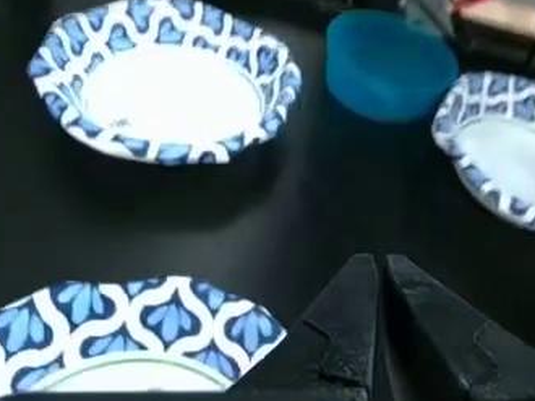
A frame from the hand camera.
Does the small plain blue bowl at column 391, row 59 fit in 20 centimetres of space side to side?
[A] No [B] Yes
[B] Yes
Can you tell how far the small plain blue bowl at column 391, row 59 is from the camera?
[A] 96.9 centimetres [B] 48.0 centimetres [C] 11.8 centimetres [D] 23.8 centimetres
[B] 48.0 centimetres
